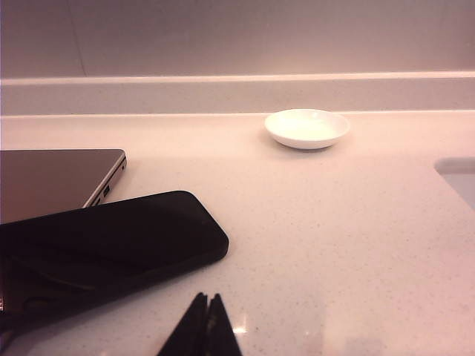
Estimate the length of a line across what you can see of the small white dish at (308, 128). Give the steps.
True span ~ 9.7 cm
Edges: (266, 129), (349, 129)
Apparent span = 349 - 266 = 83 px
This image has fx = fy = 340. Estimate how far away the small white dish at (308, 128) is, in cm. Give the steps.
Distance from the camera = focal length * true span / apparent span = 340 * 9.7 / 83 = 39.7 cm
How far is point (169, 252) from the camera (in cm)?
23.2
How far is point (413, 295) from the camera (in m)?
0.21
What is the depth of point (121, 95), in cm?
49.5
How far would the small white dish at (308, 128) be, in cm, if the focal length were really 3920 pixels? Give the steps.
Distance from the camera = focal length * true span / apparent span = 3920 * 9.7 / 83 = 458.1 cm
